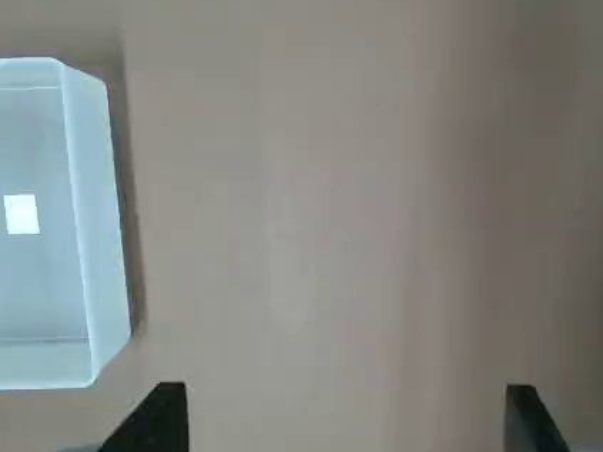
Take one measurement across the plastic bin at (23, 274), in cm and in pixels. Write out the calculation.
Actual size ≈ 32.7 cm
Opposite edges: (25, 59), (25, 388)
Apparent size = 388 - 59 = 329 px
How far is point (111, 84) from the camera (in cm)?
60.7
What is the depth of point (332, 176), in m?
0.620
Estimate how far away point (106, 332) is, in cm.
57.8
